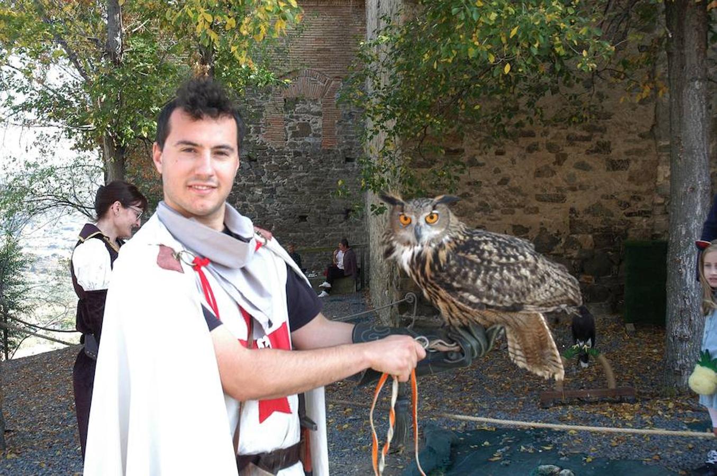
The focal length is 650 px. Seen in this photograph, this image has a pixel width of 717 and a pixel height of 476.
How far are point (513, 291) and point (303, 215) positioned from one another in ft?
46.2

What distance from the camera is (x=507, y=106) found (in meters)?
6.59

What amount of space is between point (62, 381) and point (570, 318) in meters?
5.95

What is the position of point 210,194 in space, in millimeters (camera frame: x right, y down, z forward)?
(-354, -103, 1547)

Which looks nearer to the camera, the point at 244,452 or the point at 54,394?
the point at 244,452

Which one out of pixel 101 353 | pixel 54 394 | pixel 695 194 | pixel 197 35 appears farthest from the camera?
pixel 54 394

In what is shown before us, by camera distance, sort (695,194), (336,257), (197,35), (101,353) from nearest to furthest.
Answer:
1. (101,353)
2. (695,194)
3. (197,35)
4. (336,257)

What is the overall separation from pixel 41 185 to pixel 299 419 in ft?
38.3

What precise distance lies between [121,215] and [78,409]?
41.2 inches

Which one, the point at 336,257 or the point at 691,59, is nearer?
the point at 691,59

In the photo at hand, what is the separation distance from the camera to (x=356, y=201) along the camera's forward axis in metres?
14.9

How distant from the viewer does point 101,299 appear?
11.0 feet

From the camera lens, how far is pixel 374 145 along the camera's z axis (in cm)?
917

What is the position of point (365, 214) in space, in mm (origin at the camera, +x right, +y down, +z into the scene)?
(157, -538, 14766)

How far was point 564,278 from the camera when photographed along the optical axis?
2.11 meters

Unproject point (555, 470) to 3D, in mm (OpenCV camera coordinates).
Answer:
(1113, 1314, 3645)

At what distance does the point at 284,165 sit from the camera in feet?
51.4

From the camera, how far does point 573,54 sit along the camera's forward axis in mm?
5480

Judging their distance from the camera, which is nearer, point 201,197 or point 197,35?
point 201,197

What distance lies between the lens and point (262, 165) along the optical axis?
614 inches

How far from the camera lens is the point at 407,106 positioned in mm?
5953

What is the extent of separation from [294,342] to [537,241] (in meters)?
5.79

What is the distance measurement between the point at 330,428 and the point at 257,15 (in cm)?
310
